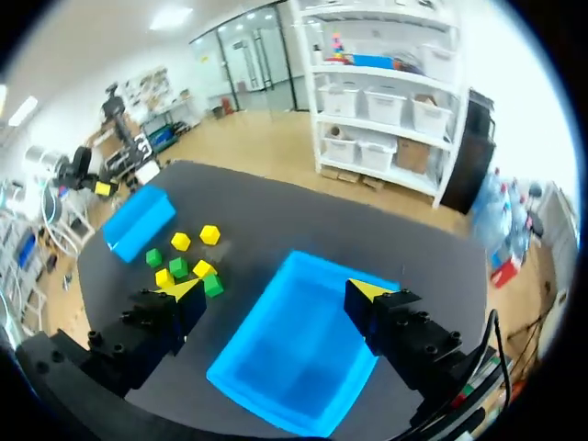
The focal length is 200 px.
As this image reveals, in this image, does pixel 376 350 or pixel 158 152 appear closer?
pixel 376 350

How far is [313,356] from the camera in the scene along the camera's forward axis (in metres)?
0.23

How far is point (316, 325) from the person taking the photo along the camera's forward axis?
0.26m

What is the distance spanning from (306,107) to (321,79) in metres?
1.75

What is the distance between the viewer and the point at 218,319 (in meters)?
0.29

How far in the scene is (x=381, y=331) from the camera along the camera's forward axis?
0.06 m

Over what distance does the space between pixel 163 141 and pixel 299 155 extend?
9.575ft

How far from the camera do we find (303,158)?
1981 mm

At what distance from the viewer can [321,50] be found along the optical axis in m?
1.03

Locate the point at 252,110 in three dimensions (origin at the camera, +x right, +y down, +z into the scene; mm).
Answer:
(-647, -2217, 3687)

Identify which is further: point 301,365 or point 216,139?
point 216,139

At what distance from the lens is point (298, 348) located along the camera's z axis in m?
0.24

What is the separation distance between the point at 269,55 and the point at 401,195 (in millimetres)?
3209

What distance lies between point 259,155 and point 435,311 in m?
2.17

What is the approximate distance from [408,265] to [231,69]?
14.540ft

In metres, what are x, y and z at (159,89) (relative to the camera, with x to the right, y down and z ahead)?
(-2.543, -2.588, 2.780)

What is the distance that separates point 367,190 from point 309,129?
4.769 ft

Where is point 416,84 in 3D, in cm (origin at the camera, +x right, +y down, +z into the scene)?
(108.0, -104.8, 101.6)

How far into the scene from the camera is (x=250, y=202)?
496 mm

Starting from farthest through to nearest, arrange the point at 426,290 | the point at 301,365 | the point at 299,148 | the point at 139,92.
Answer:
the point at 139,92 → the point at 299,148 → the point at 426,290 → the point at 301,365

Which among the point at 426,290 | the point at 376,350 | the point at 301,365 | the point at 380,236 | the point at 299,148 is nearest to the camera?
the point at 376,350

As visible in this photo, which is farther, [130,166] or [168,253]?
[130,166]

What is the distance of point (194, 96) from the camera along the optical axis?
11.751 ft
